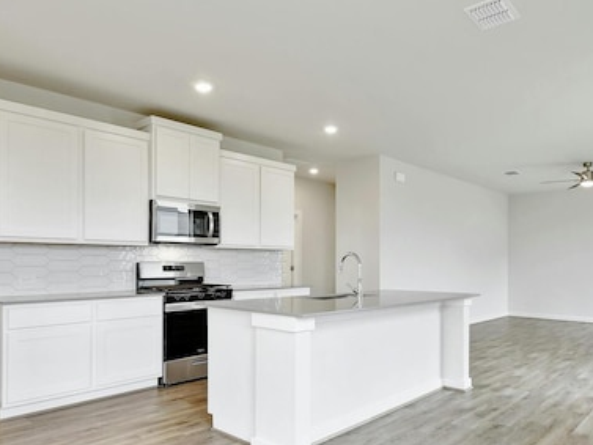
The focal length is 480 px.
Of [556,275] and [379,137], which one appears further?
[556,275]

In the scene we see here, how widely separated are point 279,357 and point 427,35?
2253mm

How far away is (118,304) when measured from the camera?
168 inches

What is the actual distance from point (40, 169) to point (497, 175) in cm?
644

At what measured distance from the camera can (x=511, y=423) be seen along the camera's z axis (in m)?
3.23

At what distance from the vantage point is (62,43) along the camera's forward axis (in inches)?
138

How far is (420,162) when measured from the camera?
6.89 meters

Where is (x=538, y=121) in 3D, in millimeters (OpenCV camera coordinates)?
(2533, -1047, 4797)

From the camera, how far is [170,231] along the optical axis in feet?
15.8

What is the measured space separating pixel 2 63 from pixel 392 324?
140 inches

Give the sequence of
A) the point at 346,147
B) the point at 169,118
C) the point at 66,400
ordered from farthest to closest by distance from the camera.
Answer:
1. the point at 346,147
2. the point at 169,118
3. the point at 66,400

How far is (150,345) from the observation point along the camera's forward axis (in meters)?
4.44

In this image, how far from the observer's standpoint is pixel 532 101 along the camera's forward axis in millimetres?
4207

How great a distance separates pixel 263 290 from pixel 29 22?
10.3 feet

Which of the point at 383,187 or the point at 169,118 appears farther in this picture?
the point at 383,187

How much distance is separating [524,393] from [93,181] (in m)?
4.24

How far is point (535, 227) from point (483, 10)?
25.5 ft

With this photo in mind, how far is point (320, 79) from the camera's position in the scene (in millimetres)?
3961

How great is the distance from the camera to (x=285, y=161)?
696cm

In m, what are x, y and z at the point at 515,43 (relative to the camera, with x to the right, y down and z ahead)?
(1.47, -1.20, 3.14)

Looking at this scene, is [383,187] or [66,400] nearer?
[66,400]

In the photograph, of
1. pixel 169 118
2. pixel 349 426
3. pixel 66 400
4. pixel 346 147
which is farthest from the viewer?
pixel 346 147

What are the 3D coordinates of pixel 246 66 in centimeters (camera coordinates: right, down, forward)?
(-36, -117, 377)
